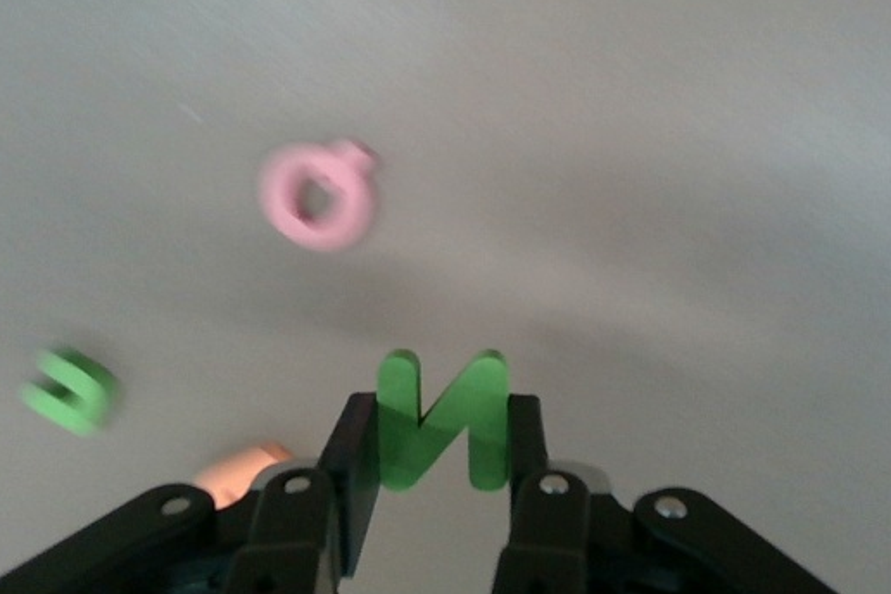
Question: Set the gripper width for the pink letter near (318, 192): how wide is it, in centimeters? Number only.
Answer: 3.8

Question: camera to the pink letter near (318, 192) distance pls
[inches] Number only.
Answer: 9.0

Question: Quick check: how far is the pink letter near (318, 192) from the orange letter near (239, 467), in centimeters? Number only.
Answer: 10.3

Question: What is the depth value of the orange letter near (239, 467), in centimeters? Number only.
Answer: 23.8

